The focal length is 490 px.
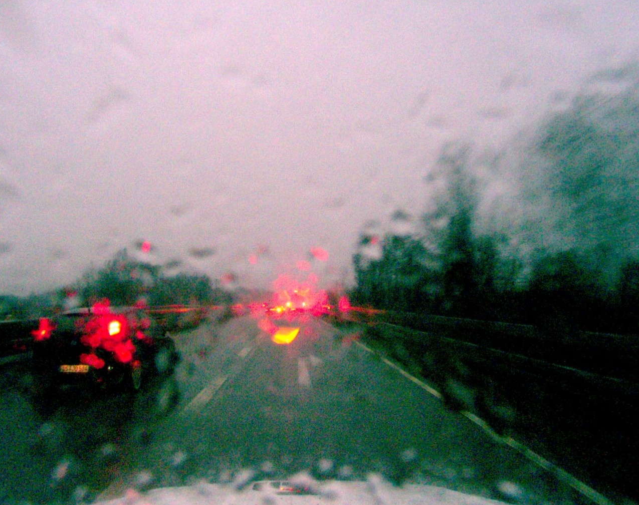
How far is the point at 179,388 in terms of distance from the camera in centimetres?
795

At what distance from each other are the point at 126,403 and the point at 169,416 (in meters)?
0.84

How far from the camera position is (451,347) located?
391 inches

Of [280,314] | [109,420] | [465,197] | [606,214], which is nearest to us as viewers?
[109,420]

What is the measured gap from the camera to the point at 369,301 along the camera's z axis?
140ft

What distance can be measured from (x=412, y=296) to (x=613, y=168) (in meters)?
19.0

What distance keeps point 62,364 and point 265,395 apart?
2957mm

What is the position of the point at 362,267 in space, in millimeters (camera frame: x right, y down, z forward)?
(3657, 1409, 43468)

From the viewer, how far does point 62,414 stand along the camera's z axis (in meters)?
6.08

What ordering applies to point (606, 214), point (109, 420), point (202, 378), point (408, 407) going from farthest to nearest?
point (606, 214), point (202, 378), point (408, 407), point (109, 420)

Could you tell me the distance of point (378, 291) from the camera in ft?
137

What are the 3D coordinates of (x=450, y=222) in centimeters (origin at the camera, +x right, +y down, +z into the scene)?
(544, -116, 2107)

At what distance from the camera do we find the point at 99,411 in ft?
20.7

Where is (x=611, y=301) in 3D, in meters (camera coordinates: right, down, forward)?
(6.63, 1.13, 11.56)

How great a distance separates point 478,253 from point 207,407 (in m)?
15.8

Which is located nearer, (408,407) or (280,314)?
(408,407)

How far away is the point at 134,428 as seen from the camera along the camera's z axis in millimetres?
5658

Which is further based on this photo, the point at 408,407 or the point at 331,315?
the point at 331,315

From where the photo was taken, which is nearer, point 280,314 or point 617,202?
point 617,202

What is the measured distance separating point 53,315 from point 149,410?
1895 mm

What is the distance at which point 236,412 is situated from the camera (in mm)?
6332

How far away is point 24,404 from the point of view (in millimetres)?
5977

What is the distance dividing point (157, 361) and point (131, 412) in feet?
9.84
